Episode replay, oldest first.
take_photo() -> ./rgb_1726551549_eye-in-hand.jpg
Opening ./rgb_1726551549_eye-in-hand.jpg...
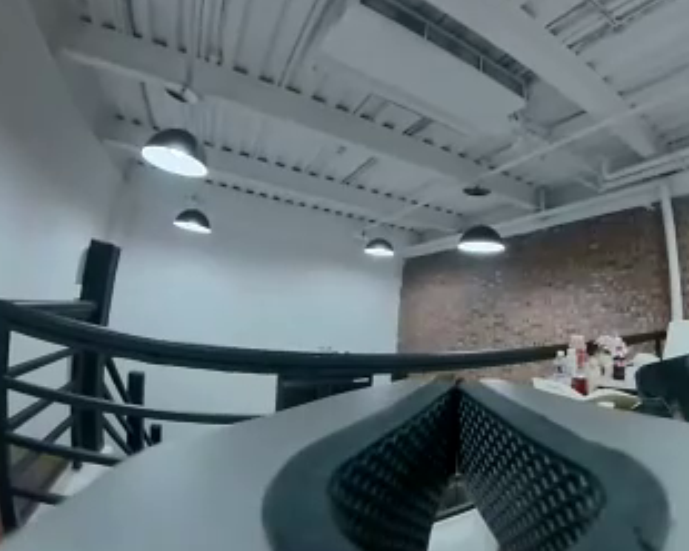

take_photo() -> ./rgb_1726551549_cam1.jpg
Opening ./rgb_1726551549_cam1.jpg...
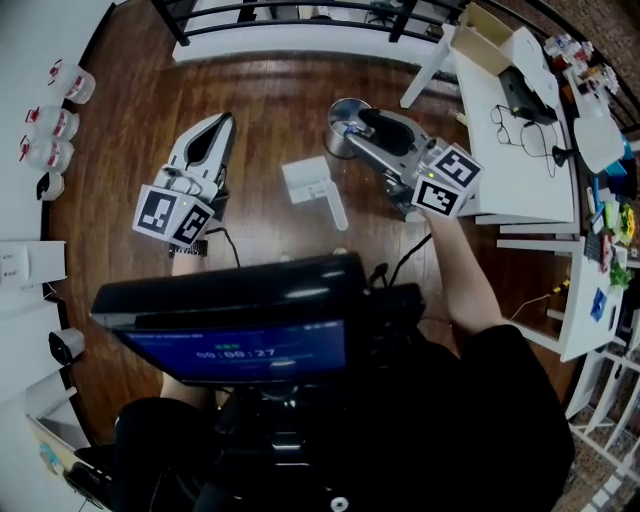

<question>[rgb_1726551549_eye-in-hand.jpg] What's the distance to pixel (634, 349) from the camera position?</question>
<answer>8.5 feet</answer>
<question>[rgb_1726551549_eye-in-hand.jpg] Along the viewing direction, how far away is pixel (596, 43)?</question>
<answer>4.8 feet</answer>
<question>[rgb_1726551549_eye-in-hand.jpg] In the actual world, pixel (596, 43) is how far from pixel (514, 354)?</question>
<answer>7.0 feet</answer>
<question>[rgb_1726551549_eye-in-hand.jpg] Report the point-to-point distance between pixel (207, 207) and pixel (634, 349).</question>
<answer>20.4 feet</answer>
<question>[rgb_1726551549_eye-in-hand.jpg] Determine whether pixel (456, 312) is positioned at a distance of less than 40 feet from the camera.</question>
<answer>yes</answer>
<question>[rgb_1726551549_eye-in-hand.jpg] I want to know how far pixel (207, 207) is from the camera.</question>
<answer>18.5 feet</answer>
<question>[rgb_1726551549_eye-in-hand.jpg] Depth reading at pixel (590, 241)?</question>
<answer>10.6 feet</answer>
